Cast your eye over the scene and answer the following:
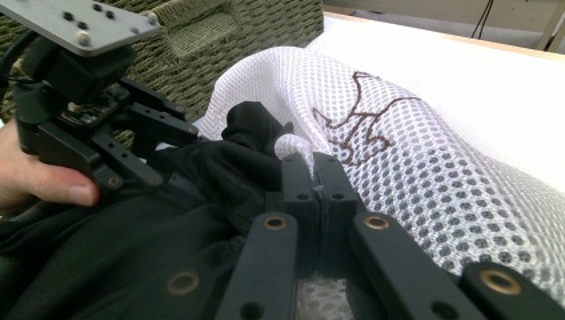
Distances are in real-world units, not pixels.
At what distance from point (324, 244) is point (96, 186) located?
0.147 metres

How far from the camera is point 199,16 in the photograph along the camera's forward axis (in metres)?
0.307

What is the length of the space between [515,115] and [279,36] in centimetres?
26.7

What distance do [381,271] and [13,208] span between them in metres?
0.232

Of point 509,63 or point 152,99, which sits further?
point 509,63

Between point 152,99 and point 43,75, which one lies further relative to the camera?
point 152,99

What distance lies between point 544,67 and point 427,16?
4.170 ft

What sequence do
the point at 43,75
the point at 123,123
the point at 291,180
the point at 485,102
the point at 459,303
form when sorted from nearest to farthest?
the point at 459,303
the point at 291,180
the point at 43,75
the point at 123,123
the point at 485,102

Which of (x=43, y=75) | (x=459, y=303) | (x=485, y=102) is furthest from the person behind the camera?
(x=485, y=102)

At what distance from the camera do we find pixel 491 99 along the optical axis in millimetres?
279

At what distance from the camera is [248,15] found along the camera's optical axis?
0.328 metres

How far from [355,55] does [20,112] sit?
33.8 centimetres

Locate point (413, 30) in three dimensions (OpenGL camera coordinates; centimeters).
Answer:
(18.0, 17.7, -39.3)

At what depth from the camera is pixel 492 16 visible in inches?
47.95

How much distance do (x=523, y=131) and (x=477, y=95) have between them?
0.192 ft

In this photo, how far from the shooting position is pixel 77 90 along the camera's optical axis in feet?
0.511

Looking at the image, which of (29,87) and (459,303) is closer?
(459,303)

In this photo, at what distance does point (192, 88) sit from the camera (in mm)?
319

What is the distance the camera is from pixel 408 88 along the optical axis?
313 millimetres

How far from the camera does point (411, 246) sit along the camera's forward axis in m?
0.062

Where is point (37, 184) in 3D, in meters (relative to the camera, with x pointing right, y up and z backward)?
(-0.142, -0.015, -0.167)

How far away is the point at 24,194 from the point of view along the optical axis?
17.6cm

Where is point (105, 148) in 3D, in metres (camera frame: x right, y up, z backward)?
(-0.104, 0.006, -0.169)
